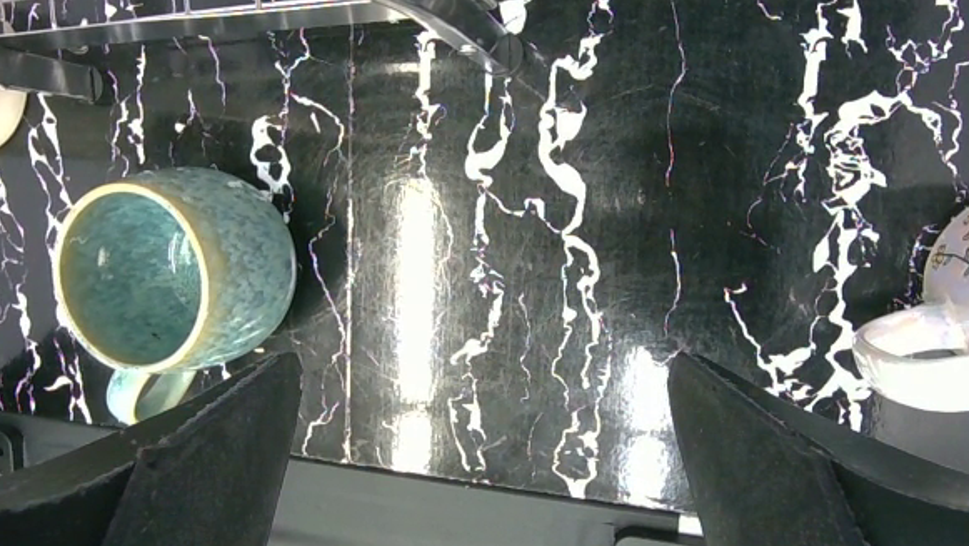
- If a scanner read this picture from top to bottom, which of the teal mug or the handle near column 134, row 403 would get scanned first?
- The teal mug.
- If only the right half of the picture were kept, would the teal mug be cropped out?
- Yes.
